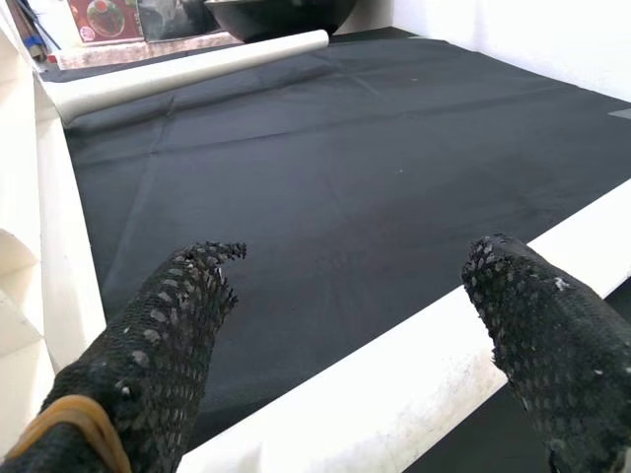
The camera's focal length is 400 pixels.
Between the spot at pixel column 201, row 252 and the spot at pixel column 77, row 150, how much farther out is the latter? 0.340 m
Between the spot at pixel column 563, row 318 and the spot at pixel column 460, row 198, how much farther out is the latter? 0.232 m
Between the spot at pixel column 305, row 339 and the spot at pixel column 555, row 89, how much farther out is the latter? 0.310 m
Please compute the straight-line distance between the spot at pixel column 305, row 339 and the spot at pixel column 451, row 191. 0.178 m
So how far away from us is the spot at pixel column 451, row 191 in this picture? 0.309 m
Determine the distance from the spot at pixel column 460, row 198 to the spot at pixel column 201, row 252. 0.251 m
